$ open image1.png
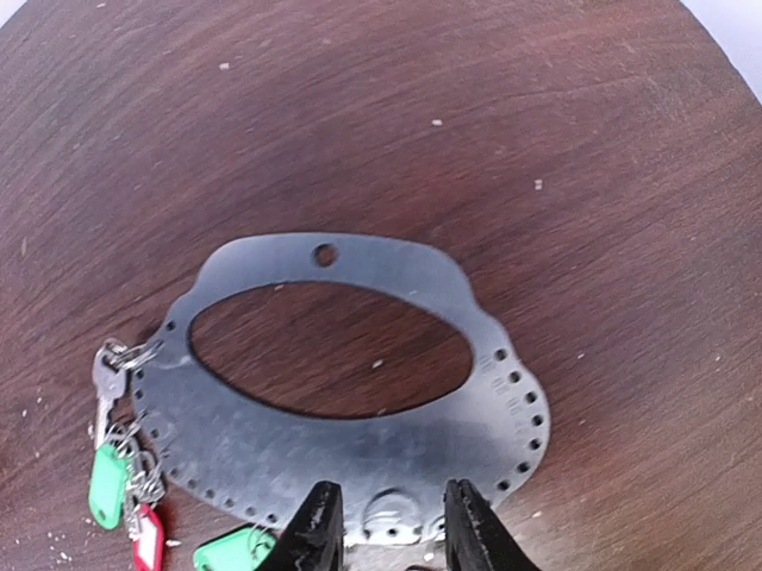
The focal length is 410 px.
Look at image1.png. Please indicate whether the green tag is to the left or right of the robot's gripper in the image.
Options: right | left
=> left
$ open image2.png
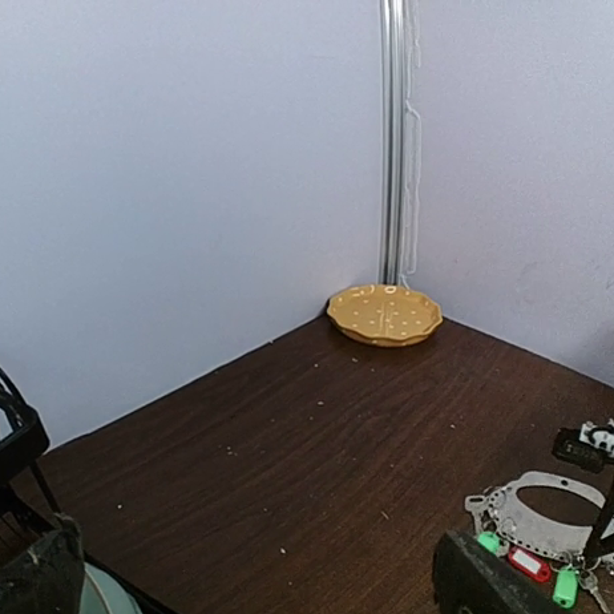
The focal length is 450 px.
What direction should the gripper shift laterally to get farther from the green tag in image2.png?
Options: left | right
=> left
